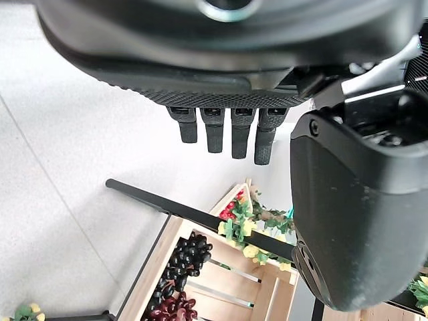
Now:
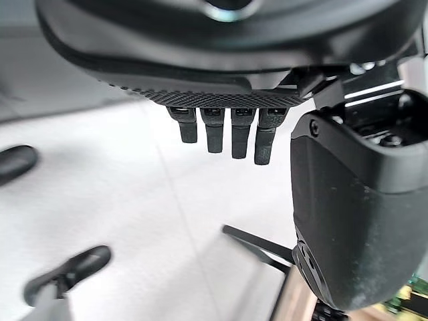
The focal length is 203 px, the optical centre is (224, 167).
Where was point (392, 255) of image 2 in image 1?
on the gripper
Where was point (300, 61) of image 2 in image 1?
on the gripper
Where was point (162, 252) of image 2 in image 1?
[13, 212]
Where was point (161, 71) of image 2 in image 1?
on the gripper
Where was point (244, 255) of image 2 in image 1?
[136, 208]
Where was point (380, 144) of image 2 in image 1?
on the gripper
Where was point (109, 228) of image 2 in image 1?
out of view
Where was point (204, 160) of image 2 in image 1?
[73, 100]
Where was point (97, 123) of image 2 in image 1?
out of view
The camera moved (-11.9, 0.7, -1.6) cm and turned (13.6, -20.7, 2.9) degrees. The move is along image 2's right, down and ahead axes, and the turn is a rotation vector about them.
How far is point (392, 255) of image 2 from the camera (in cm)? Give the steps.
In image 1: it moves with the camera, so can't triangulate
Depth by eye ≈ 6.1 cm
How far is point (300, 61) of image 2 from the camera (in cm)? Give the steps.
In image 1: it moves with the camera, so can't triangulate
Depth by eye ≈ 5.0 cm
